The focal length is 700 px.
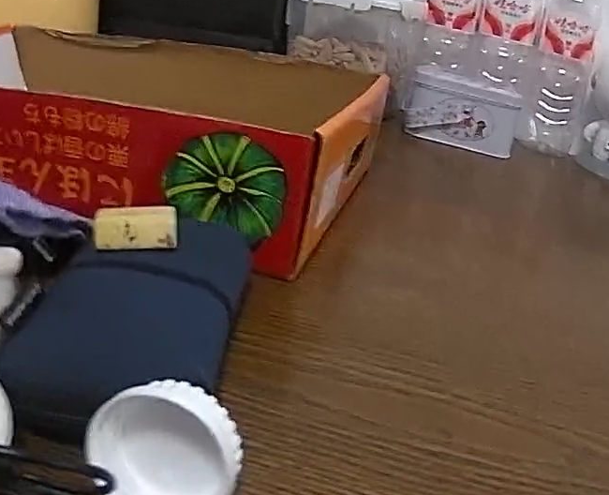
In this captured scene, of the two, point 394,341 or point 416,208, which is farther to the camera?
point 416,208

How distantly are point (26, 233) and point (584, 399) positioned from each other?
24.3 centimetres

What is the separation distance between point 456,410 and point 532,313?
0.372 ft

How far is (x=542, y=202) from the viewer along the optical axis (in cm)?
53.9

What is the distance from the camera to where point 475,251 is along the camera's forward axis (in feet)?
1.350

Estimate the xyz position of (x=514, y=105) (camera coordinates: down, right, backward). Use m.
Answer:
(-0.137, 0.200, -0.633)

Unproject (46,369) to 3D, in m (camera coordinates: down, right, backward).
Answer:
(0.035, -0.076, -0.194)

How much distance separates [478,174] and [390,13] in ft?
0.567

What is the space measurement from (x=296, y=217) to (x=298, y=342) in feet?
0.199

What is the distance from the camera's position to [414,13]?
65.3 centimetres

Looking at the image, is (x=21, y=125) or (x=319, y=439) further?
(x=21, y=125)

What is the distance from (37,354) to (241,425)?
7.1 cm

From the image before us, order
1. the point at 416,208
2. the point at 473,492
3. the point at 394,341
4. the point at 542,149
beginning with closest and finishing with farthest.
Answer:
the point at 473,492, the point at 394,341, the point at 416,208, the point at 542,149

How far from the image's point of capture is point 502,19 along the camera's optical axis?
0.679 m

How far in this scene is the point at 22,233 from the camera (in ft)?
0.870

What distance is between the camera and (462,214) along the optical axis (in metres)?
0.471

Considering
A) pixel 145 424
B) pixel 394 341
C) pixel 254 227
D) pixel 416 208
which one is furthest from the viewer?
pixel 416 208

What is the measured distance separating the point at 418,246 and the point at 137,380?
0.786 feet

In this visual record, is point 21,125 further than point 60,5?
No

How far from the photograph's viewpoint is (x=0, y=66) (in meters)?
0.540

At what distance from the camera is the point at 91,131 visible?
0.320 metres

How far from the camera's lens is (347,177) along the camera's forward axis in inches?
16.11

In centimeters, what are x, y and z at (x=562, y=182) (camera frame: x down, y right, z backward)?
(-6.6, 24.2, -62.1)
